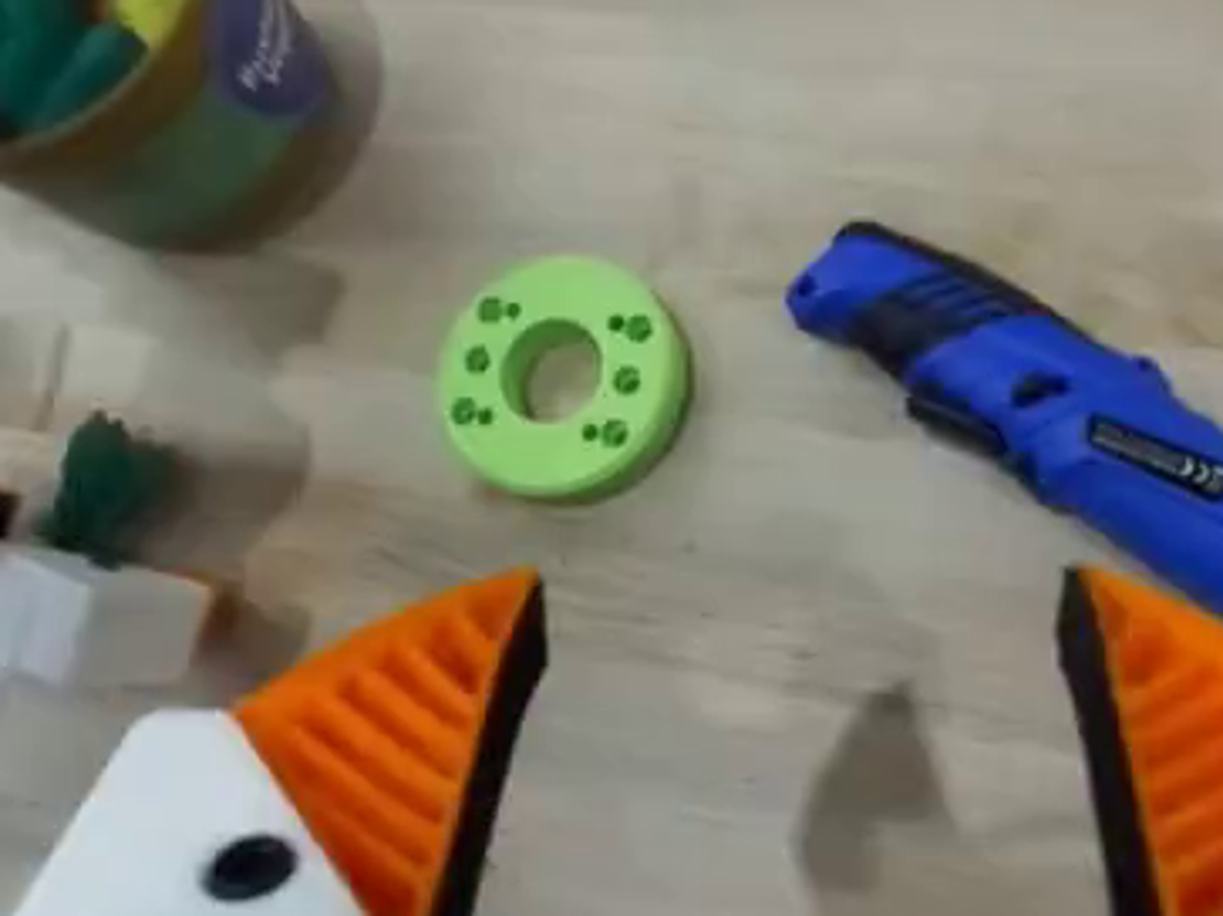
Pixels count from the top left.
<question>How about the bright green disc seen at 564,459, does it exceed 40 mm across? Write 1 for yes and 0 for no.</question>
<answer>1</answer>
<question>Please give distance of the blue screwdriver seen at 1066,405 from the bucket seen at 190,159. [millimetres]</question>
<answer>about 316 mm</answer>
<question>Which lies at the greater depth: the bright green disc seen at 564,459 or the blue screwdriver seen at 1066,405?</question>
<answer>the bright green disc</answer>
